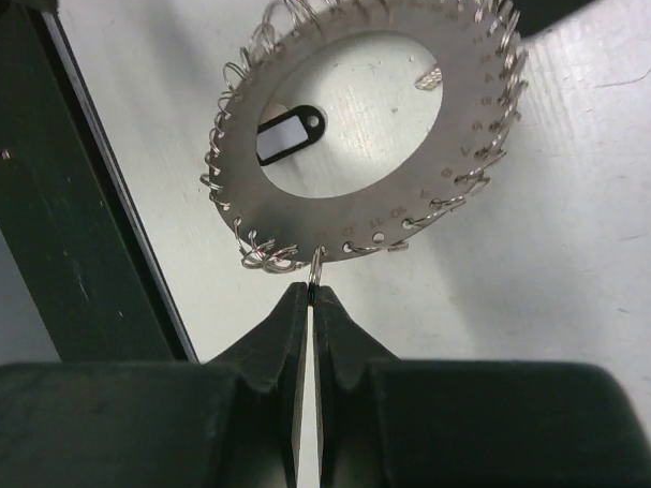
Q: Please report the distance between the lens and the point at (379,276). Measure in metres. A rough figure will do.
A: About 0.24 metres.
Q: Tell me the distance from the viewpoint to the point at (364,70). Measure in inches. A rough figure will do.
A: Looks like 9 inches.
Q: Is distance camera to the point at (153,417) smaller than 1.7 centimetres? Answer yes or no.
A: No.
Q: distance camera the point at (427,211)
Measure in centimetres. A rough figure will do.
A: The camera is 14 centimetres from the point at (427,211).
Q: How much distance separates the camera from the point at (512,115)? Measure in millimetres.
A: It's roughly 144 millimetres from the lens.
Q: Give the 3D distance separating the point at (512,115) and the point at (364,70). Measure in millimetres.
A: I get 96 millimetres.
